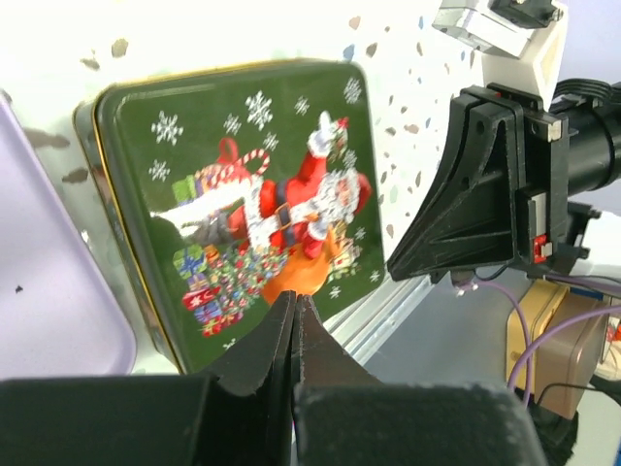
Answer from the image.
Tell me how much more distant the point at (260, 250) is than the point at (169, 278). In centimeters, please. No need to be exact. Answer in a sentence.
The point at (260, 250) is more remote from the camera than the point at (169, 278) by 3 centimetres.
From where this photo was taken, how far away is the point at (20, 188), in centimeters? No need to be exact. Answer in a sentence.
The image puts the point at (20, 188) at a depth of 19 centimetres.
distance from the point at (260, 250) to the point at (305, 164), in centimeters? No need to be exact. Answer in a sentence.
Taking depth into account, the point at (260, 250) and the point at (305, 164) are 6 centimetres apart.
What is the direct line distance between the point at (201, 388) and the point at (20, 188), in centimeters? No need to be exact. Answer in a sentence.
The 3D distance between the point at (201, 388) and the point at (20, 188) comes to 21 centimetres.
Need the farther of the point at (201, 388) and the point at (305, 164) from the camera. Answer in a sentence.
Between the point at (201, 388) and the point at (305, 164), the object deeper in the scene is the point at (305, 164).
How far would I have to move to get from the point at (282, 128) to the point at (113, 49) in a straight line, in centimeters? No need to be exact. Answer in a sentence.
As the crow flies, the point at (282, 128) to the point at (113, 49) is 10 centimetres.
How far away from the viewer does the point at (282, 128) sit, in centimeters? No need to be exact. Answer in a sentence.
The distance between the lens and the point at (282, 128) is 22 centimetres.
